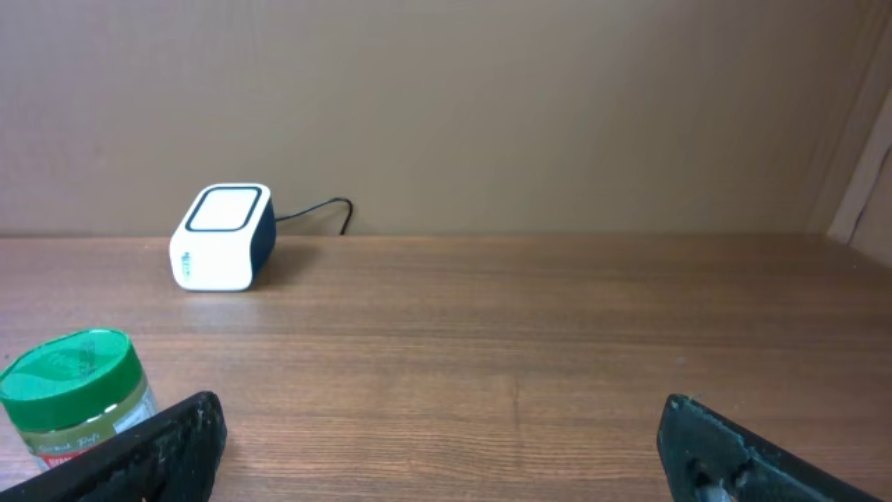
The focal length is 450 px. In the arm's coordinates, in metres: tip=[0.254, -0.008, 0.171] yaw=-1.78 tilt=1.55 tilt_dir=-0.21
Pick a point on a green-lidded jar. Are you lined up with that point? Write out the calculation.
Green-lidded jar: pixel (75, 391)
Where the gripper would land if lowered vertically: below the image
Offset right in the image ≈ -0.205 m
Offset up in the image ≈ 0.119 m
Image right, in the arm's axes = (cos(yaw), sin(yaw)) = (cos(-1.78), sin(-1.78)) = (-0.208, -0.978)
Image up, in the arm's axes = (-sin(yaw), cos(yaw)) = (0.978, -0.208)
Move = offset right * image right + offset up * image up = -0.205 * (-0.208, -0.978) + 0.119 * (0.978, -0.208) = (0.159, 0.176) m
Target = tip + move = (0.254, -0.008) + (0.159, 0.176) = (0.413, 0.168) m
Distance to move = sqrt(0.159^2 + 0.176^2) = 0.237 m
Lined up (within 0.02 m)? 0.237 >= 0.02, so no
